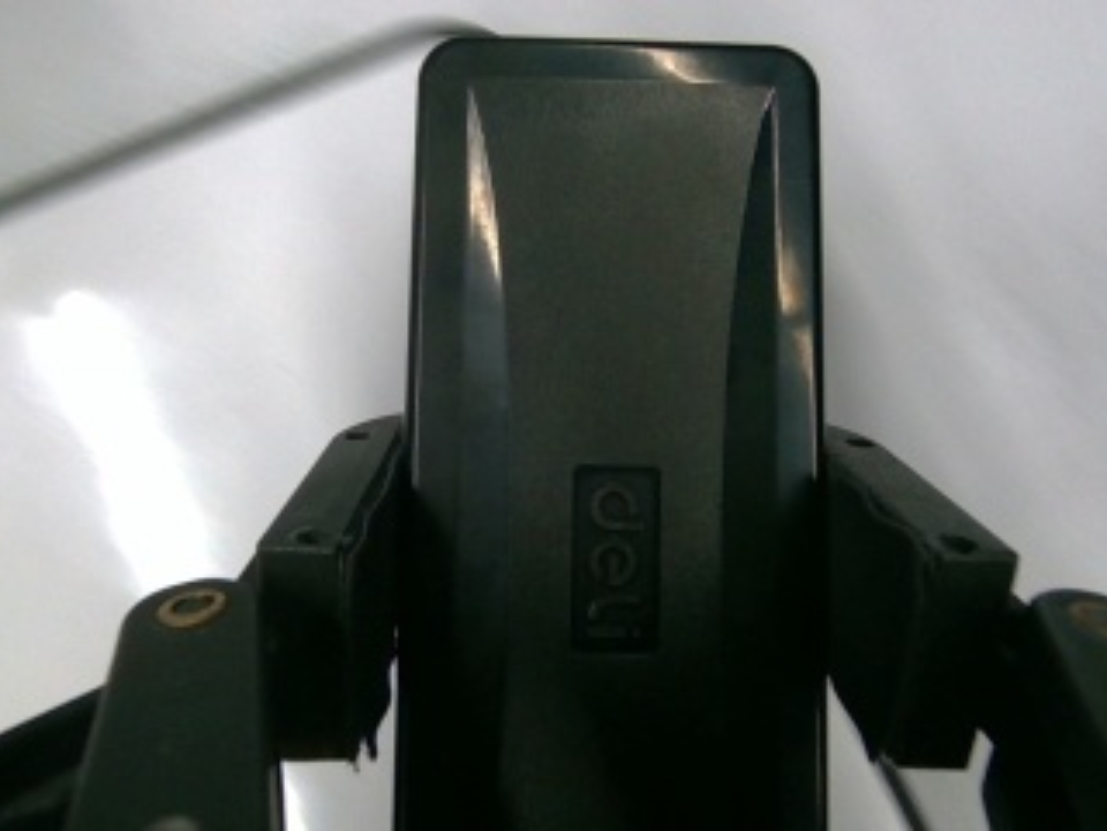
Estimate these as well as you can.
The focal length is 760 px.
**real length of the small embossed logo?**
Approximately 1.8 centimetres.

